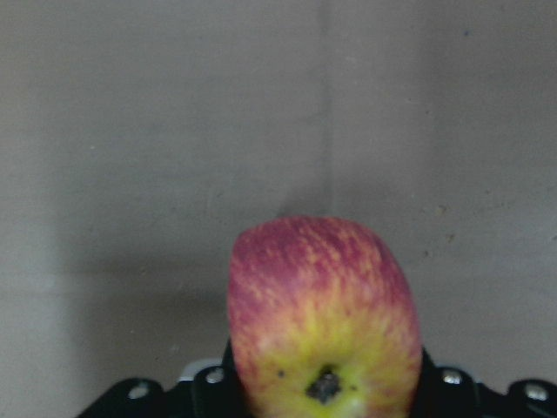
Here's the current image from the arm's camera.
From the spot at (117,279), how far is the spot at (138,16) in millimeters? 114
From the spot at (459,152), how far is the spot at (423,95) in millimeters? 29
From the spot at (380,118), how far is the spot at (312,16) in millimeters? 51
